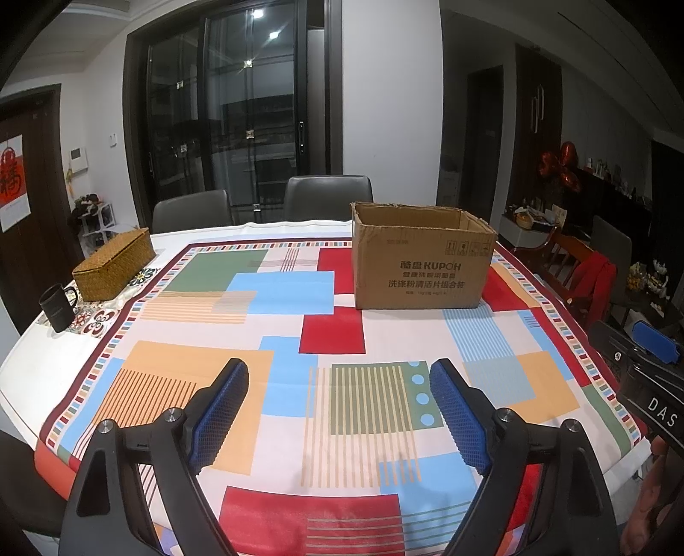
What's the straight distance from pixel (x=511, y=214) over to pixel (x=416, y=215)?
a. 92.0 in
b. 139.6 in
a
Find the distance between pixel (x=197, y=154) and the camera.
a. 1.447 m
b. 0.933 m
a
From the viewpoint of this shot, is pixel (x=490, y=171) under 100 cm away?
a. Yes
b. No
b
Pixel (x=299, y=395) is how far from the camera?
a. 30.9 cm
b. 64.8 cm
a
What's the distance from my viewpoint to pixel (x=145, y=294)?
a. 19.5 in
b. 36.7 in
a
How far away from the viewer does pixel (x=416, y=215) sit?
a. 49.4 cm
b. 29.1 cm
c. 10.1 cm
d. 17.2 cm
a
